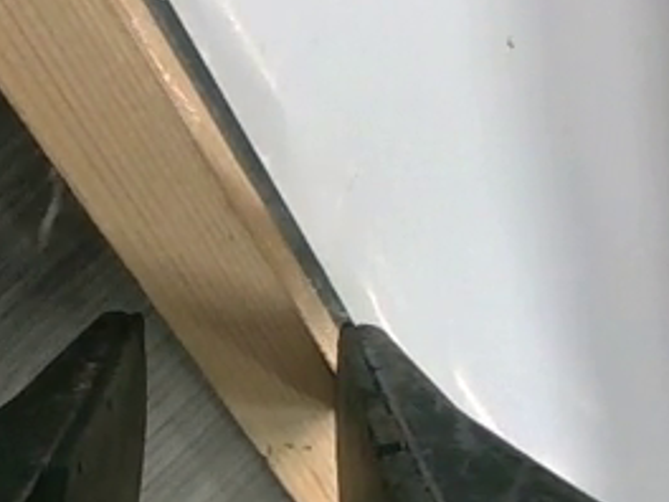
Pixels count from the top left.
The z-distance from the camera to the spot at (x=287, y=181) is 154 millimetres.
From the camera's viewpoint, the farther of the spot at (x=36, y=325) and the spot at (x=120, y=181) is the spot at (x=36, y=325).
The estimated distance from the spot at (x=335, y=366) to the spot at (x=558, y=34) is 61 millimetres.
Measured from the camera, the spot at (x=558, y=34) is 164 millimetres away.
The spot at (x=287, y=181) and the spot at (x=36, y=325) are 40 millimetres apart.
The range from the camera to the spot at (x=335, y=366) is 143 millimetres.
